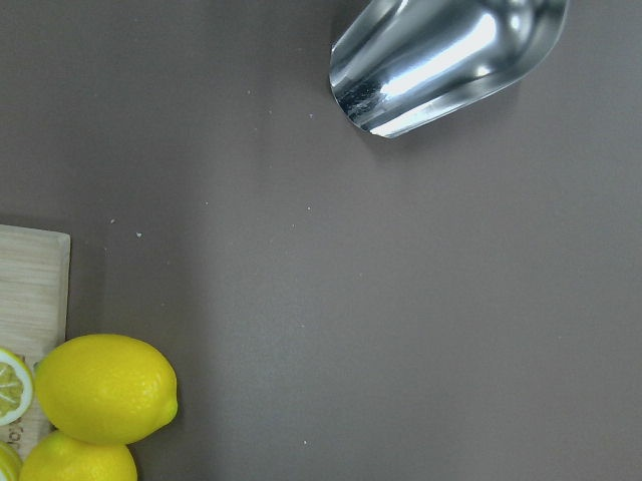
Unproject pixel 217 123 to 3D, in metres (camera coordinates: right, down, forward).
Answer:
(-0.071, -0.078, 0.315)

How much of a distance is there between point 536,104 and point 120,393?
1.105 ft

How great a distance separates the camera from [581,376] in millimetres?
368

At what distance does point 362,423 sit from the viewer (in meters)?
0.360

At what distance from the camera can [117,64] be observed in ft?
0.997

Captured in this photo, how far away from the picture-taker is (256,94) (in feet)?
1.028

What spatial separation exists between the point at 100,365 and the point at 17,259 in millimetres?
93

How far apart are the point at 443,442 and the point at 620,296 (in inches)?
7.04

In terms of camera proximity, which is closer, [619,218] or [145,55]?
[145,55]

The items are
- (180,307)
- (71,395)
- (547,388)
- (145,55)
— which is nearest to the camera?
(71,395)

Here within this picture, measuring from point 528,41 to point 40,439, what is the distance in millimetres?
423

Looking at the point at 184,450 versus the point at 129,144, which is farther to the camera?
the point at 184,450

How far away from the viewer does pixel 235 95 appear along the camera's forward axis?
313 mm

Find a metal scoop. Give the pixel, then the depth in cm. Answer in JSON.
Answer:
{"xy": [441, 59], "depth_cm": 29.6}

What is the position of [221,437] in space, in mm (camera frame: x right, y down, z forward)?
(-77, 151, 354)

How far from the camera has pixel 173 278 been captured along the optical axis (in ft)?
1.083

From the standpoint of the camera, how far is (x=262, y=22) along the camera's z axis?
12.05 inches

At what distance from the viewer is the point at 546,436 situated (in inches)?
14.74
